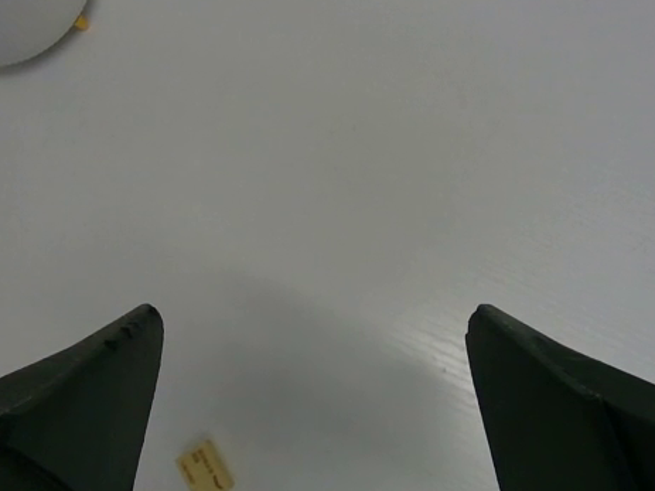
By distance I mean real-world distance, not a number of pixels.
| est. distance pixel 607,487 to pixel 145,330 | 10.0 cm. |
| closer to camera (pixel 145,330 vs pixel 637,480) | Pixel 637,480. |
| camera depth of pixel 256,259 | 36.6 cm. |
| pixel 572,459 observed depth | 8.9 cm. |
